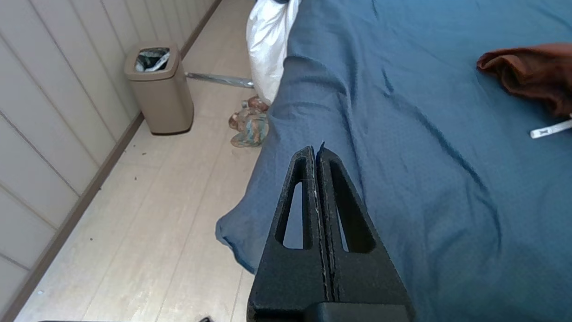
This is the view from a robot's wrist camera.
Prompt: Which one's nearer, the spot at (538,72) or the spot at pixel (243,149)?
Response: Measured from the camera, the closer of the spot at (538,72) and the spot at pixel (243,149) is the spot at (538,72).

Prompt: How far apart are the spot at (538,72) and the spot at pixel (243,149) in real space, point to point? No need to be exact.
Response: The vector from the spot at (538,72) to the spot at pixel (243,149) has a length of 88 cm.

Prompt: What is the Euclidean distance between the spot at pixel (35,132) and the spot at pixel (214,313)? No need to be exact.
Response: Measured point to point, the spot at pixel (35,132) and the spot at pixel (214,313) are 66 cm apart.

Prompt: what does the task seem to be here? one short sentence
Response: It's not clear, but it may involve handling the reddish-brown cloth on the blue sheet.

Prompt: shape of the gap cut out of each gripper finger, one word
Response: Triangular

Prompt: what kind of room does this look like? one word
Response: Bedroom

